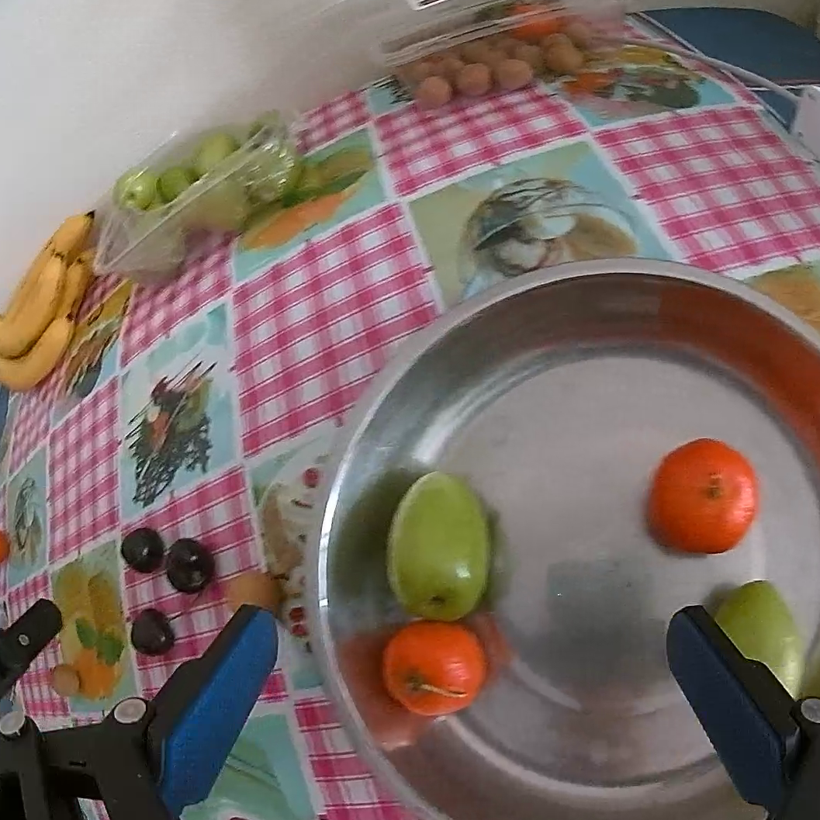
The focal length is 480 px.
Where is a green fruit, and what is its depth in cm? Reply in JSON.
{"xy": [438, 531], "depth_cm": 16.3}
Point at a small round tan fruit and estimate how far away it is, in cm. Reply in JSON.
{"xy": [434, 90], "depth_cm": 25.3}
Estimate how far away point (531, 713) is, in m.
0.168
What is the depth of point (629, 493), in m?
0.179
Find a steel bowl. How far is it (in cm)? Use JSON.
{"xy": [555, 388], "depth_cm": 19.3}
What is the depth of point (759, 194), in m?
0.190
